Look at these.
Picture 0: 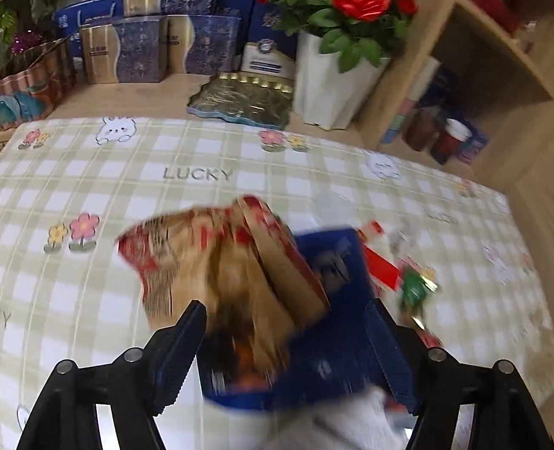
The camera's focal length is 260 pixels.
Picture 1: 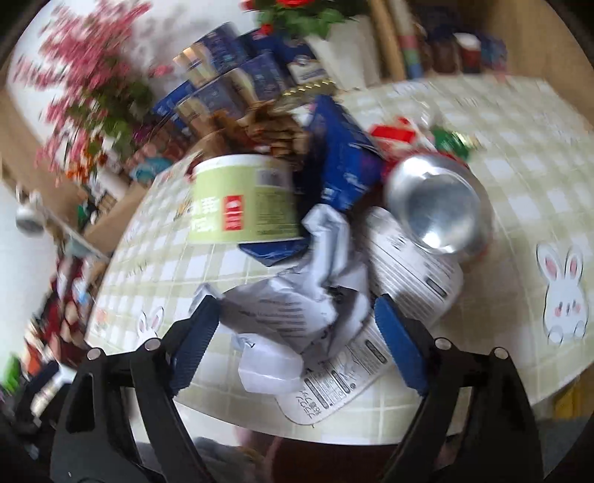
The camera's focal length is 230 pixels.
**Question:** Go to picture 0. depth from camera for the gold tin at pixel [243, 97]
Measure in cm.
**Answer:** The gold tin at pixel [243, 97] has a depth from the camera of 52.8cm.

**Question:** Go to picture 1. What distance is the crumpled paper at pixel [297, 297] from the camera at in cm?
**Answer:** The distance between the lens and the crumpled paper at pixel [297, 297] is 13.4cm.

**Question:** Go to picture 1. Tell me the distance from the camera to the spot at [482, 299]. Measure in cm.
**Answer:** The camera is separated from the spot at [482, 299] by 12.5cm.

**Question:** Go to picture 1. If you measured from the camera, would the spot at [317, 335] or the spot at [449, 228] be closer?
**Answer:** Of the spot at [317, 335] and the spot at [449, 228], the camera is closer to the spot at [449, 228].

